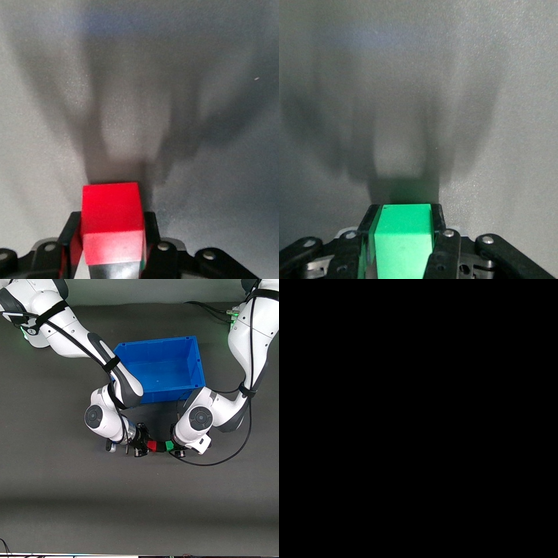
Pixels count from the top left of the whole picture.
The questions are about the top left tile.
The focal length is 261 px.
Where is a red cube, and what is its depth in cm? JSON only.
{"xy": [110, 211], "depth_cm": 14.8}
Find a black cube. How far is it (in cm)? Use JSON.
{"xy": [116, 271], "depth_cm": 18.1}
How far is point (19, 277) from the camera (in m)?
0.10
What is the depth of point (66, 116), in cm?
14.6
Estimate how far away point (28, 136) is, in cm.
15.4
